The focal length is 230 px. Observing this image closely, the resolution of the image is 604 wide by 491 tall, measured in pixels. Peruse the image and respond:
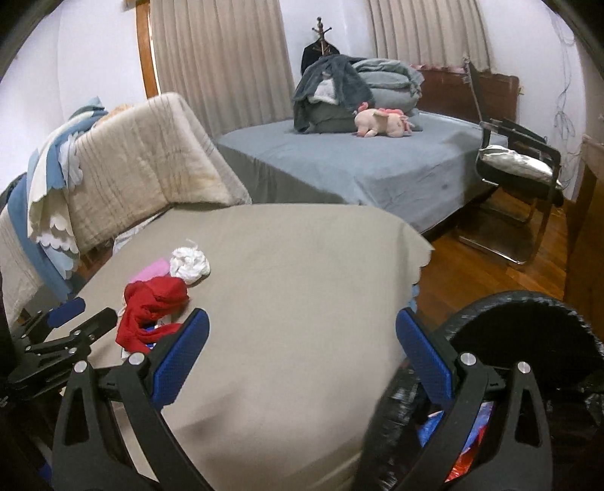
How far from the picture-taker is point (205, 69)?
166.0 centimetres

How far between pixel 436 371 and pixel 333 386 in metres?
0.137

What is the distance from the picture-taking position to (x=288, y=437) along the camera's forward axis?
14.2 cm

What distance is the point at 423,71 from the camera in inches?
65.22

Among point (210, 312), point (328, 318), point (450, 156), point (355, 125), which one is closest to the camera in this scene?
point (328, 318)

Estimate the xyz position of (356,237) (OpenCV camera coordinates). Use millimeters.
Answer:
(78, -15, 332)

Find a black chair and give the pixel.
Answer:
(521, 166)

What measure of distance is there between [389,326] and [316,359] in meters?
0.082

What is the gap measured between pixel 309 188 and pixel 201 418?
668 mm

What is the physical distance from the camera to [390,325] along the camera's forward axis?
22.2cm

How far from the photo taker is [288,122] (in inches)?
72.63

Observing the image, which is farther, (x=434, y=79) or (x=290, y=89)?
(x=290, y=89)

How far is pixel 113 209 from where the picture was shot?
41.4cm

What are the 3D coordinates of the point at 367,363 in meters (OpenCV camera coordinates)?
(0.060, 0.107, 0.189)

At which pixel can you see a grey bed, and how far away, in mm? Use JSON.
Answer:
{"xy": [378, 162], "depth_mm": 699}

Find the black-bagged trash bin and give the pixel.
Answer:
(529, 340)

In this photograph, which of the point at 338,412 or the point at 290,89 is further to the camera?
the point at 290,89

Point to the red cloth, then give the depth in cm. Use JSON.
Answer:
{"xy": [155, 302], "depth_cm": 21.1}

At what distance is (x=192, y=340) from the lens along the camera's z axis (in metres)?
0.090

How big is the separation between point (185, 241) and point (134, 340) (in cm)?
25.4

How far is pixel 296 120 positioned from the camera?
1.353 m
